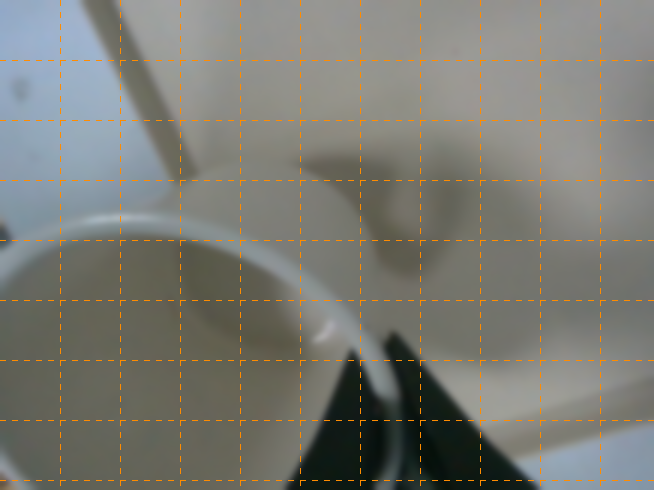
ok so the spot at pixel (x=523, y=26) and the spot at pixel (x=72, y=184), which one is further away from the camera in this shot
The spot at pixel (x=72, y=184).
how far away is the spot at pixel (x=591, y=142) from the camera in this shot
Approximately 163 millimeters.
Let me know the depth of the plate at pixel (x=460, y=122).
Approximately 167 millimeters.
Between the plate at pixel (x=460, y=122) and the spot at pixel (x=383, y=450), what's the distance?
Approximately 134 millimeters.
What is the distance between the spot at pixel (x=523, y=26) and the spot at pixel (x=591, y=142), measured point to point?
Approximately 54 millimeters.
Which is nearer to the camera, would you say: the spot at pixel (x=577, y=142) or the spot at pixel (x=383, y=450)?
The spot at pixel (x=383, y=450).
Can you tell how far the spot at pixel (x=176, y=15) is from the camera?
Approximately 176 millimeters.
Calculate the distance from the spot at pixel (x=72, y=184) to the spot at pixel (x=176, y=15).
Approximately 94 millimeters.
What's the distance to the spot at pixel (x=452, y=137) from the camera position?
Approximately 169 millimeters.
